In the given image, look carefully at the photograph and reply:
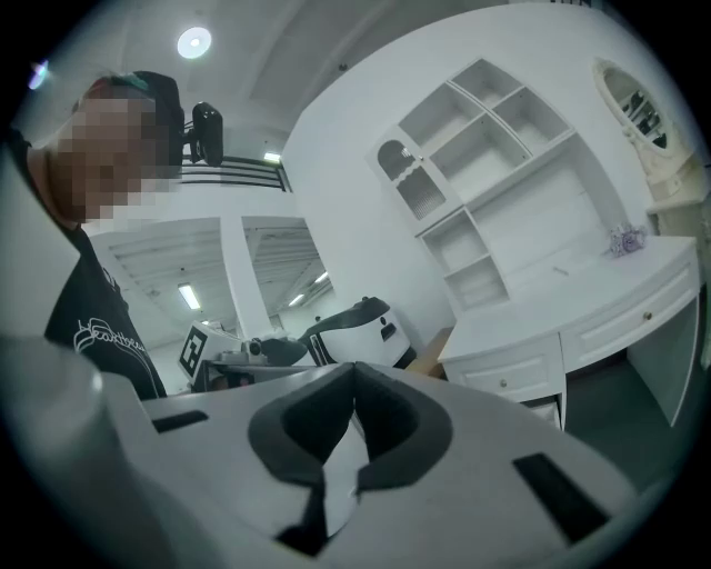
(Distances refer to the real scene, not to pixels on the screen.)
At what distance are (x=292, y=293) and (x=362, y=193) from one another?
4.648m

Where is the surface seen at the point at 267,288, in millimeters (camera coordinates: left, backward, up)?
(2377, -4166, -177)

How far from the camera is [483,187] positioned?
0.727 metres

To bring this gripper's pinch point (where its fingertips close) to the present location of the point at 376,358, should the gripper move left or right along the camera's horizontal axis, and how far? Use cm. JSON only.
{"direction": "right", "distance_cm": 11.5}

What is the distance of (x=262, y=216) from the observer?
159.3cm

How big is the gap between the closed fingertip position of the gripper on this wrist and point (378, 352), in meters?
0.839

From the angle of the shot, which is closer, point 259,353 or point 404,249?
point 259,353

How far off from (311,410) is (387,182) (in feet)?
3.466

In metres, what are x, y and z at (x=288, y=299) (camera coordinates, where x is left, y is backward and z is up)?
(2.291, -5.410, -0.601)

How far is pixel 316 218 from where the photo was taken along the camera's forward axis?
1.805 metres

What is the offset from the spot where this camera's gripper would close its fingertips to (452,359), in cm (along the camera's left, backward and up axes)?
(-33.3, -38.1, -20.9)

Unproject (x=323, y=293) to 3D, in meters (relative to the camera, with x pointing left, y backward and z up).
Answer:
(0.988, -5.065, -0.374)

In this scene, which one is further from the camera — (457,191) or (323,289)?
(323,289)

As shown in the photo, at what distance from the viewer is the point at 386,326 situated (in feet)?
3.217

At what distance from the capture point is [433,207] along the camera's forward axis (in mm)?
747

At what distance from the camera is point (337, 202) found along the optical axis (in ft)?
5.016

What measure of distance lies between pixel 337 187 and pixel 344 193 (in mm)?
137

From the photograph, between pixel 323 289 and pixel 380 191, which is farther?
pixel 323 289

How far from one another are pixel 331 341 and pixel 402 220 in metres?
0.932

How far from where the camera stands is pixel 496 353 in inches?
15.39

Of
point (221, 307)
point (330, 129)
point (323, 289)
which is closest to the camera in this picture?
point (330, 129)

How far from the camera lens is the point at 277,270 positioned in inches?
140.93

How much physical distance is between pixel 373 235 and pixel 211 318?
15.513 ft

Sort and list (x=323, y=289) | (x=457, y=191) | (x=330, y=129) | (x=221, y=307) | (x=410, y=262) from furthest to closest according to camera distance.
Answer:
(x=323, y=289)
(x=221, y=307)
(x=330, y=129)
(x=410, y=262)
(x=457, y=191)

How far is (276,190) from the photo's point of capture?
1855 mm

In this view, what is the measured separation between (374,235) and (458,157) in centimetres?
80.0

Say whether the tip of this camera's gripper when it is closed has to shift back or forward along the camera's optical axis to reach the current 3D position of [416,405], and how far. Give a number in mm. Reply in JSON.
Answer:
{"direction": "back", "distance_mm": 52}
